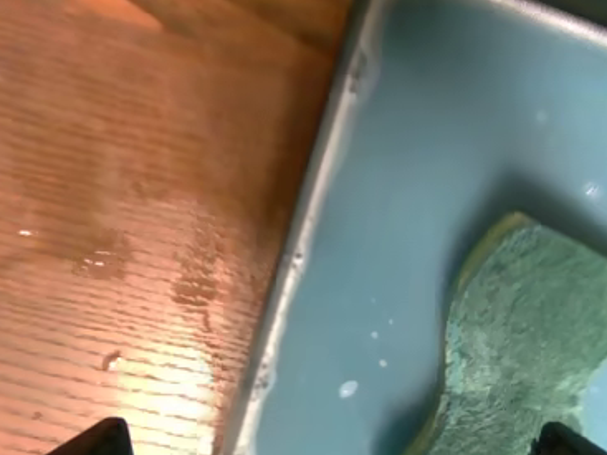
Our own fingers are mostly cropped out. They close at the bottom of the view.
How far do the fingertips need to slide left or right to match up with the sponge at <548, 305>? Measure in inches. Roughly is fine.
Right by 3 in.

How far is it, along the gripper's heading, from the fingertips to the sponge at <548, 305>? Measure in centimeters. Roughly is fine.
Around 9 cm.

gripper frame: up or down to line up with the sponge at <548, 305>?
Down.

